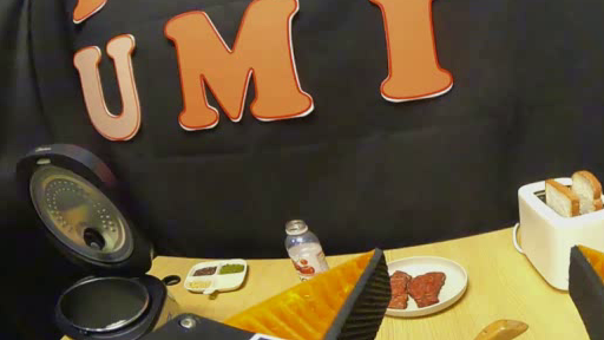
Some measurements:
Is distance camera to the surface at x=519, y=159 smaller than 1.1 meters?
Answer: Yes.
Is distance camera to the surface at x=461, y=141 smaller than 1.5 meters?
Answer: Yes.
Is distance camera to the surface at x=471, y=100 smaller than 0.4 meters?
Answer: No.
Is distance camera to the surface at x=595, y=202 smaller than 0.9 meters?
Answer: Yes.
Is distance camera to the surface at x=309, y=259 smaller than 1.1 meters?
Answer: Yes.
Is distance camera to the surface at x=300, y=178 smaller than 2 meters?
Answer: Yes.
